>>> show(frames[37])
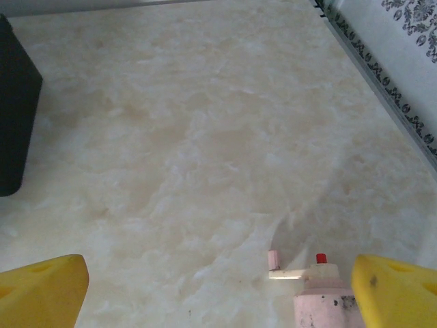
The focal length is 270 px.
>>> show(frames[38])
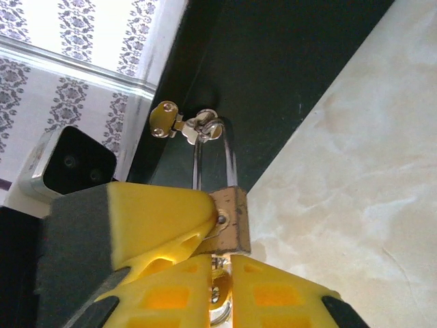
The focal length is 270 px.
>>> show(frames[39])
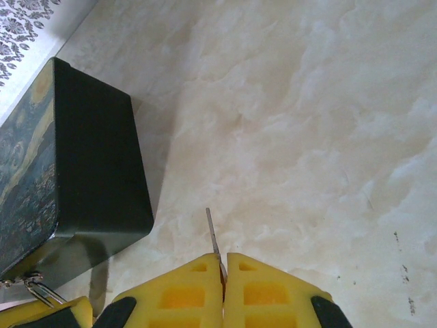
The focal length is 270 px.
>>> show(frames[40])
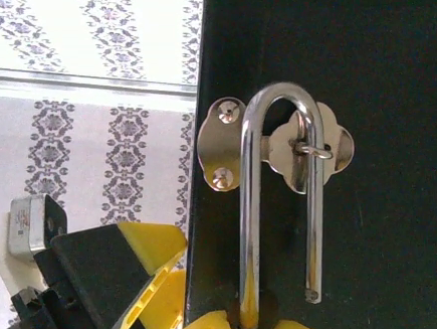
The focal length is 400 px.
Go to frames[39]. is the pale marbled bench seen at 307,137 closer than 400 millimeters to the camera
yes
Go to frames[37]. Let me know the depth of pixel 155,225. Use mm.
272
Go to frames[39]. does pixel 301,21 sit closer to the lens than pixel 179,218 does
yes
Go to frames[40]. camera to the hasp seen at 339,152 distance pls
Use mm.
115
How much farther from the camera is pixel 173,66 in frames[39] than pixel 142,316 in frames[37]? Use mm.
44
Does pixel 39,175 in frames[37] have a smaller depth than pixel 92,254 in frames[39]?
no
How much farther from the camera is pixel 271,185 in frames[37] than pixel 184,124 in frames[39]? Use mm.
54
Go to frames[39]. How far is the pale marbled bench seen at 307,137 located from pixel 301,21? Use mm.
91
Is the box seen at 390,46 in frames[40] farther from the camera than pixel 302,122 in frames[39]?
no
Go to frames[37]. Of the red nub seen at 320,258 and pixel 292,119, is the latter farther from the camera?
yes
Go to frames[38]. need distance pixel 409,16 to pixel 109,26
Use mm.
618
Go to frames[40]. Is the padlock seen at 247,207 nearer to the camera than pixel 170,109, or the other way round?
padlock seen at 247,207
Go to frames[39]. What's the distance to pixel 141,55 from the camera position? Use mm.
319
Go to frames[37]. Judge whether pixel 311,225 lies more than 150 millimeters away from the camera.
yes
